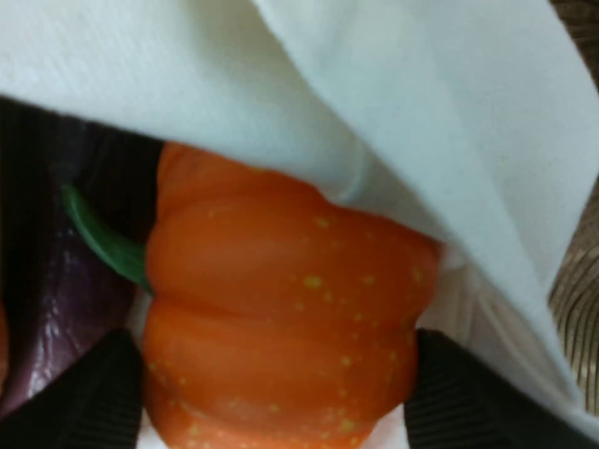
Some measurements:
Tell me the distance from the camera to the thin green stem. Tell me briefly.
Close to 11.7 cm.
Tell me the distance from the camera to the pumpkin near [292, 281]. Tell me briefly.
That's 8.6 cm.
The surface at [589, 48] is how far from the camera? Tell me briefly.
Approximately 16.2 cm.
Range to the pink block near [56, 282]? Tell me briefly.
I can't find the pink block in this picture.
